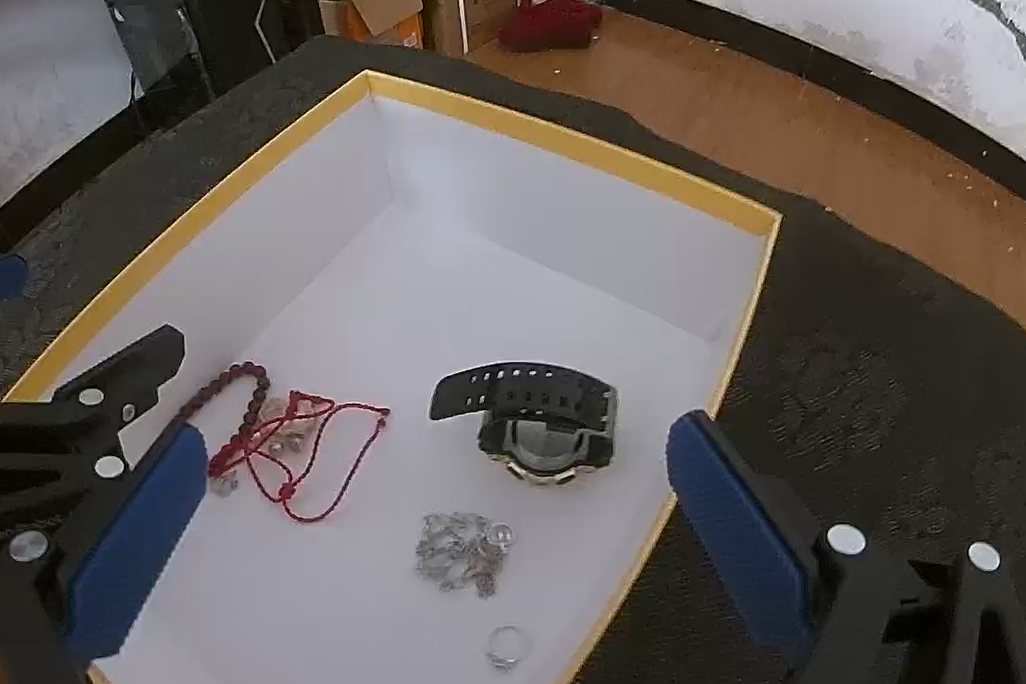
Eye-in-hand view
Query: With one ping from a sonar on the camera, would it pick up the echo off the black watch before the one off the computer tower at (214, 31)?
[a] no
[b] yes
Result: [b] yes
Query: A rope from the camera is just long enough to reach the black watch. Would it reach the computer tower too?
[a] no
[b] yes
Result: [a] no
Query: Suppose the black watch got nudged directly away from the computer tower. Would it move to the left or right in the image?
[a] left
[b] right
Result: [b] right
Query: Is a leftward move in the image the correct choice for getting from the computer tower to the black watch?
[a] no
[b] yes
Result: [a] no
